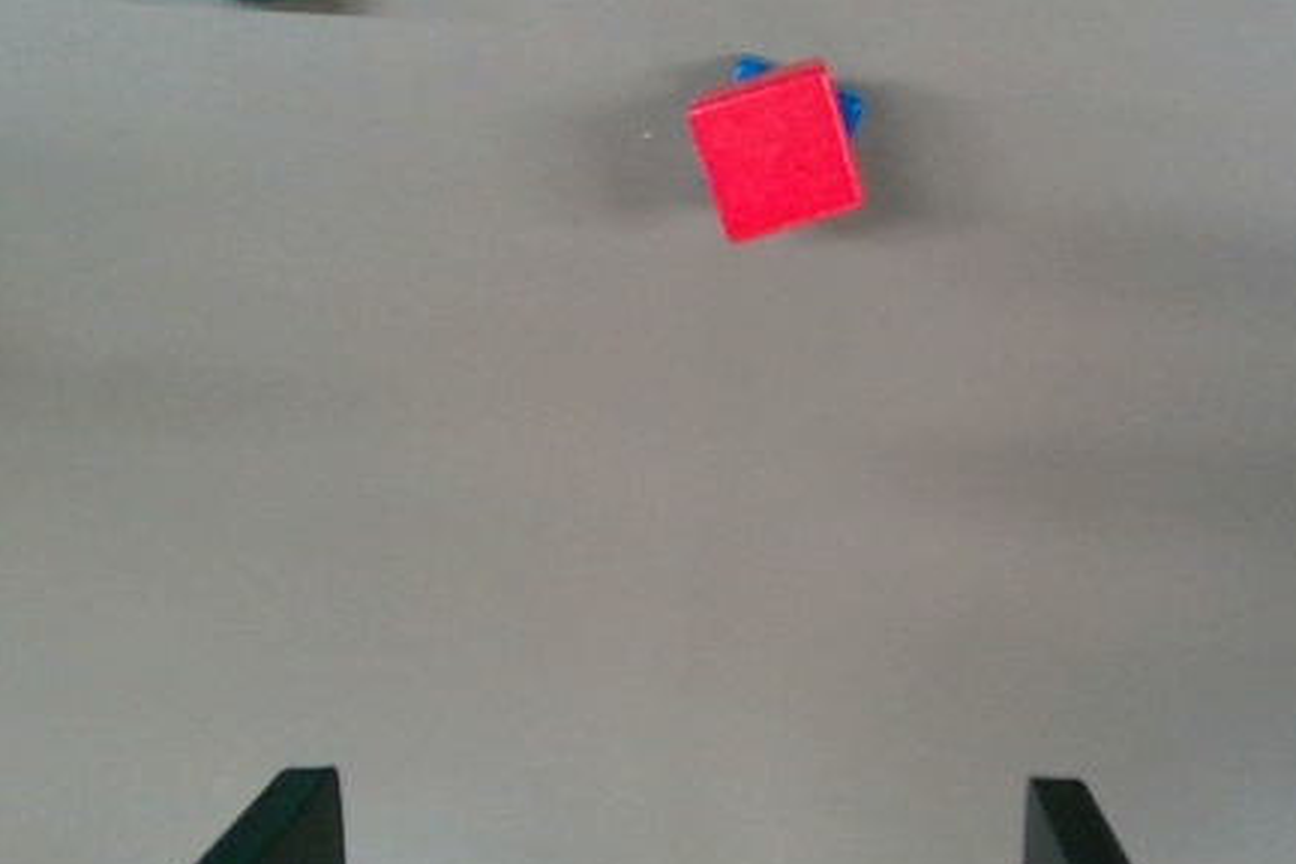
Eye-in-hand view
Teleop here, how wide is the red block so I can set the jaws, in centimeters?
4.9
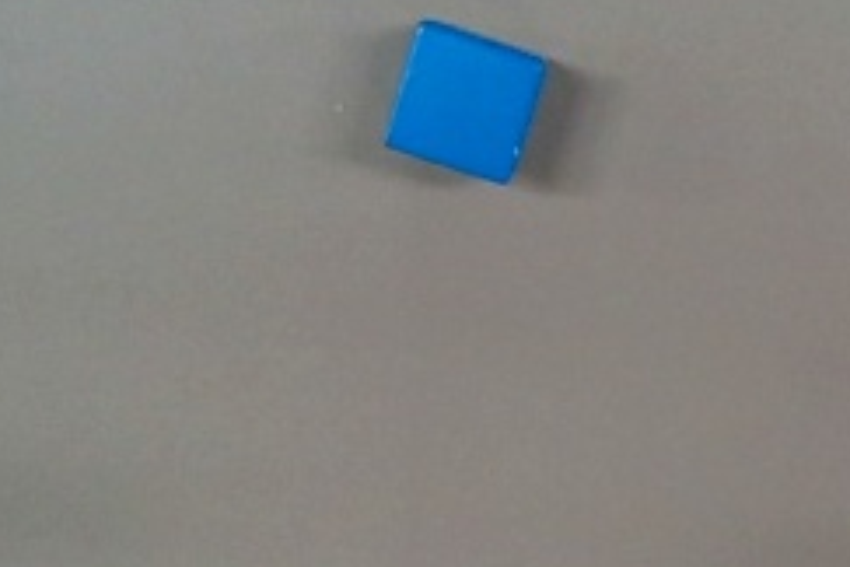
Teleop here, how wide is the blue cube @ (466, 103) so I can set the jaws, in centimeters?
5.0
